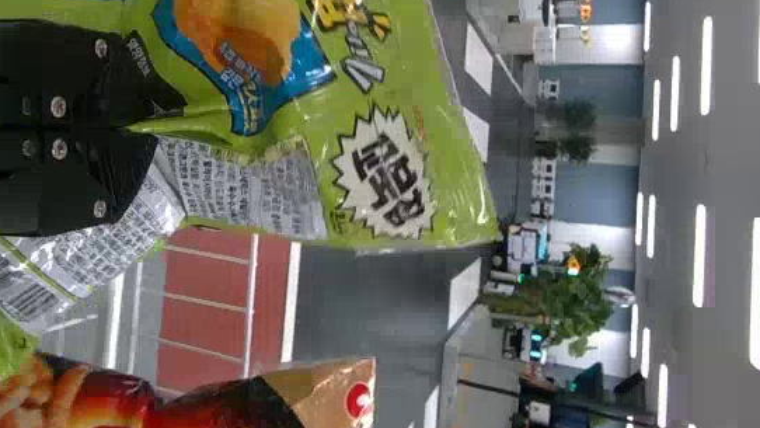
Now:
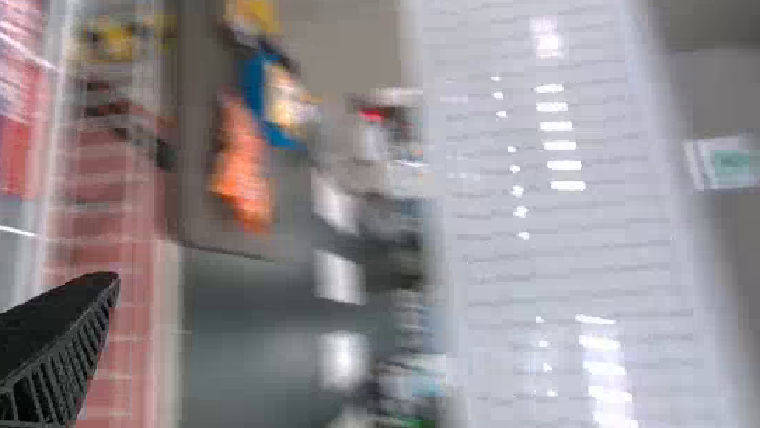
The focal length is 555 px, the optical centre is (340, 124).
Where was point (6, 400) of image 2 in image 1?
on the gripper
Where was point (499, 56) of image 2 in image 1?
out of view
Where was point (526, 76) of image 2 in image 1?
out of view
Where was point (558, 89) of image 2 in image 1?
out of view
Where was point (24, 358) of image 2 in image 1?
on the gripper
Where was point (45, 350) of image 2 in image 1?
on the gripper
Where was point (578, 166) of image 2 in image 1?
out of view
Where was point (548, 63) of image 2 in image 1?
out of view
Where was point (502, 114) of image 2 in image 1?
out of view
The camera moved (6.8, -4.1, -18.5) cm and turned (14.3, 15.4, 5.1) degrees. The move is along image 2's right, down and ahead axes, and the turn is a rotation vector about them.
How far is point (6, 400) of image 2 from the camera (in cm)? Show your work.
Same point in image 1: it moves with the camera, so can't triangulate
Estimated depth ≈ 9.9 cm
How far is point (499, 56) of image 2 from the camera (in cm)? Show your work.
Same point in image 1: out of view, so can't triangulate
Estimated depth ≈ 45.6 cm
